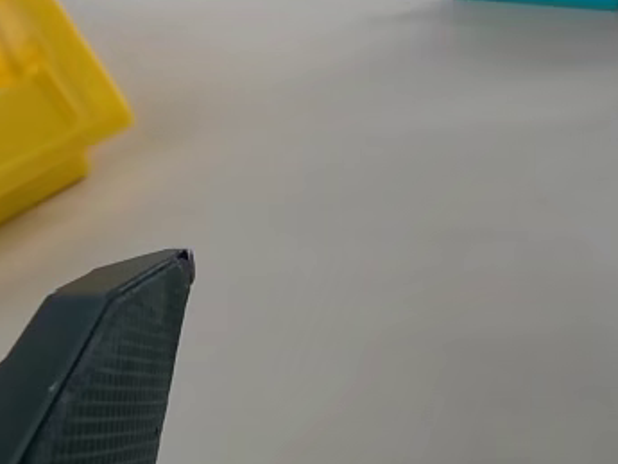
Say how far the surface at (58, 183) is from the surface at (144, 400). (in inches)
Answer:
About 7.0in.
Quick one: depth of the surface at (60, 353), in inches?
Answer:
About 2.7in.
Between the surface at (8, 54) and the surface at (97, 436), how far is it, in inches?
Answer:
About 8.4in.
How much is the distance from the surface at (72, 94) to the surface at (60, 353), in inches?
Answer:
About 6.3in.
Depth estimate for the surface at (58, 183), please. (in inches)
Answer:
About 9.6in.
